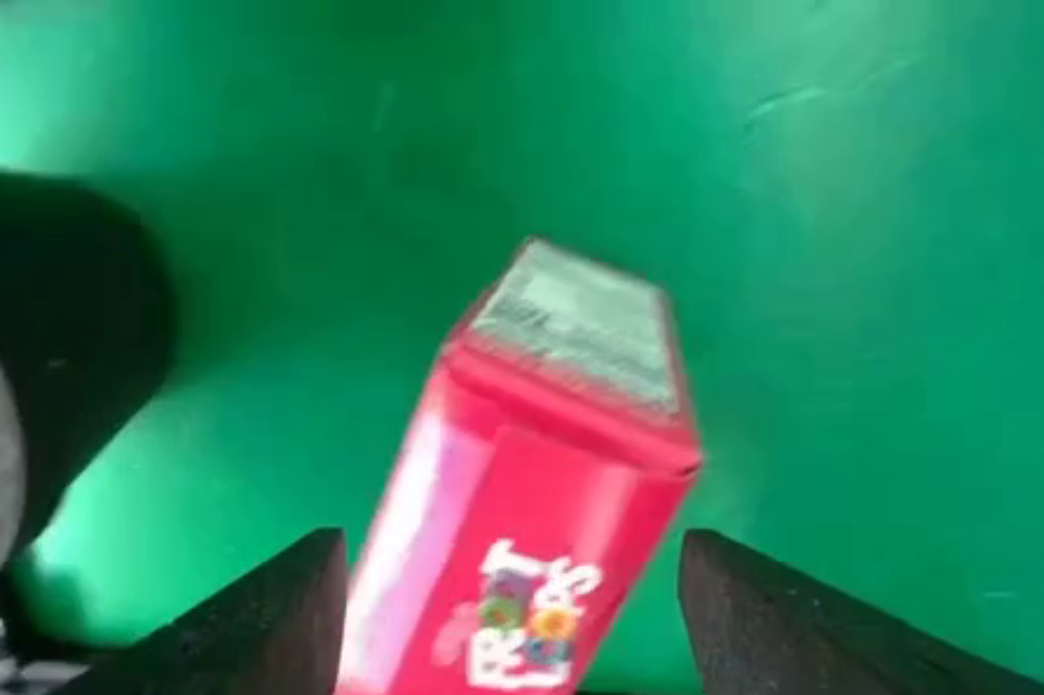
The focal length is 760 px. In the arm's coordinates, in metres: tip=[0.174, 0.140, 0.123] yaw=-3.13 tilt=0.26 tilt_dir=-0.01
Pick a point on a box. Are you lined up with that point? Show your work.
Box: pixel (497, 614)
Spot straight below the gripper: (520, 550)
Error right in the picture: about -0.003 m
Error up in the picture: about -0.012 m
Picture right, in the arm's axes = (cos(yaw), sin(yaw)) = (cos(-3.13), sin(-3.13)) = (-1.000, -0.012)
Picture up, in the arm's axes = (-sin(yaw), cos(yaw)) = (0.012, -1.000)
Move = error right * picture right + error up * picture up = -0.003 * (-1.000, -0.012) + (-0.012) * (0.012, -1.000) = (0.003, 0.012) m
New position = tip + move = (0.174, 0.140) + (0.003, 0.012) = (0.177, 0.152) m
Length of the move = sqrt(0.003^2 + 0.012^2) = 0.012 m
Lined up (within 0.02 m)? 0.012 < 0.02, so yes
